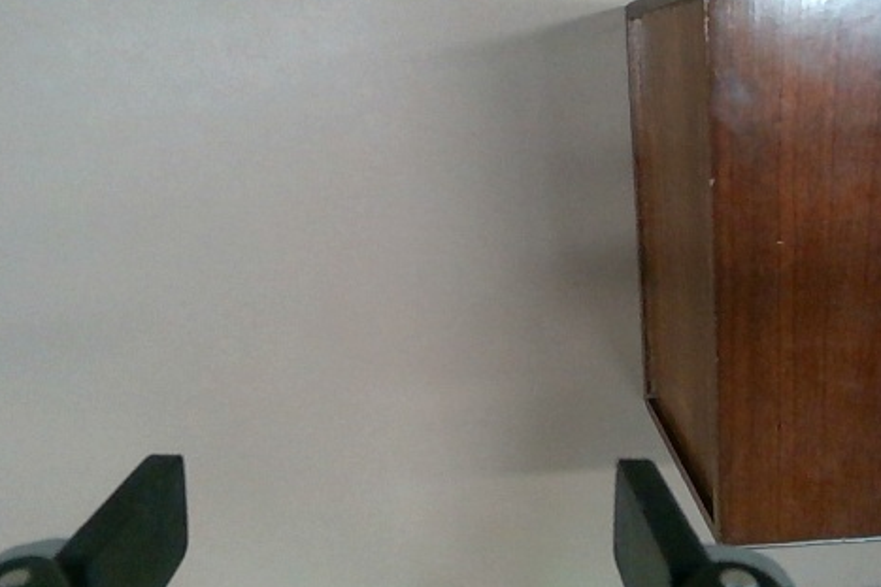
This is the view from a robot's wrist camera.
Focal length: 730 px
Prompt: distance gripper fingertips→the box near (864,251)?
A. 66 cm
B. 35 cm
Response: B

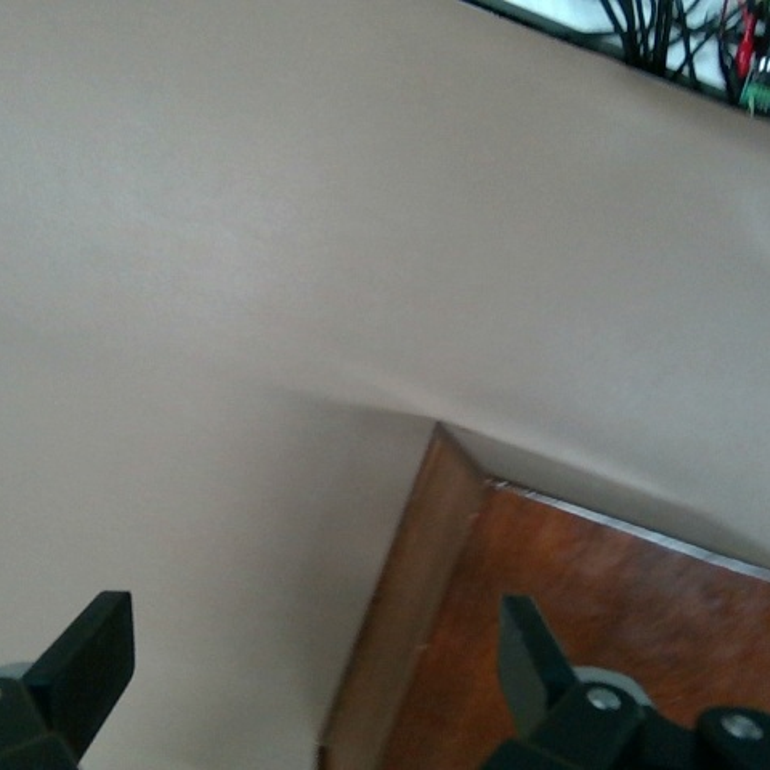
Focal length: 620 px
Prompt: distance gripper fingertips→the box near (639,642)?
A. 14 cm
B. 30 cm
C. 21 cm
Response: B

